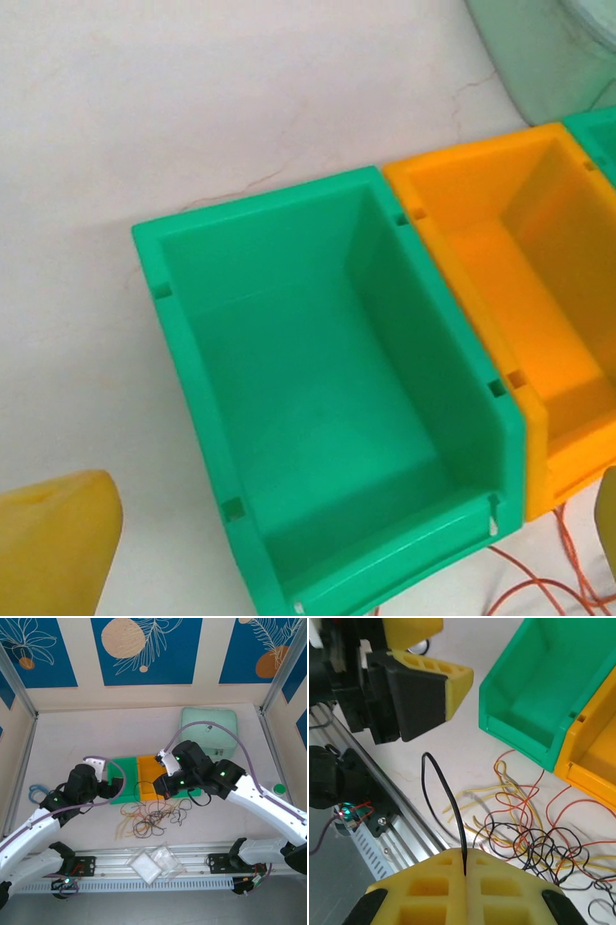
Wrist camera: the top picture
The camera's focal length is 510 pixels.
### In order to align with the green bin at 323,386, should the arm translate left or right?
left

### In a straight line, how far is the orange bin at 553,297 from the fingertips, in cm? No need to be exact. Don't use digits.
twenty-seven centimetres

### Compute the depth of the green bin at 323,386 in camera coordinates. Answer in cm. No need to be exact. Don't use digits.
twenty-seven centimetres

